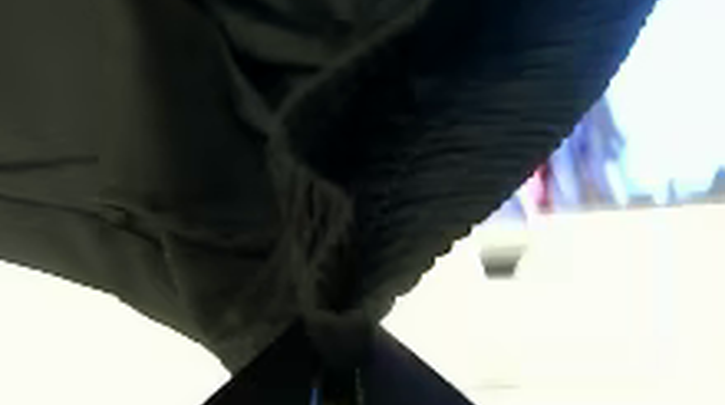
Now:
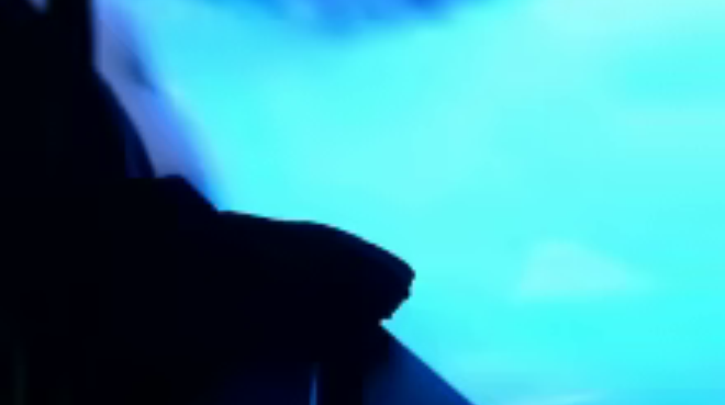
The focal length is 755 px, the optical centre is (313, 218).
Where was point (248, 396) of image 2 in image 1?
on the gripper
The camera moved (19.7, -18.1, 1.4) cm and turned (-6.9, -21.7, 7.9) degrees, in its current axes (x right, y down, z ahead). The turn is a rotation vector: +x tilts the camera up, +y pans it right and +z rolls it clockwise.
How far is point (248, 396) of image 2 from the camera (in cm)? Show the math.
Same point in image 1: it moves with the camera, so can't triangulate
Estimated depth ≈ 11.8 cm
